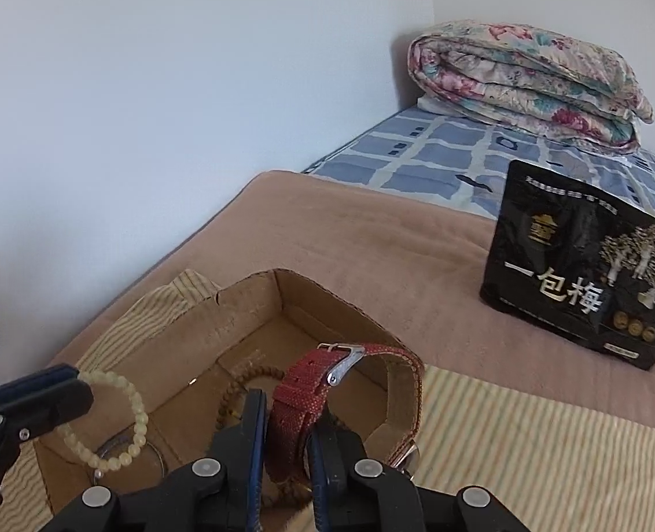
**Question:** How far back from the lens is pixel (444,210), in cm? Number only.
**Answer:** 52.0

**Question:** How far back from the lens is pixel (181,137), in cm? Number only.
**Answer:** 46.7

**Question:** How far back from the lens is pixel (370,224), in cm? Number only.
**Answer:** 49.9

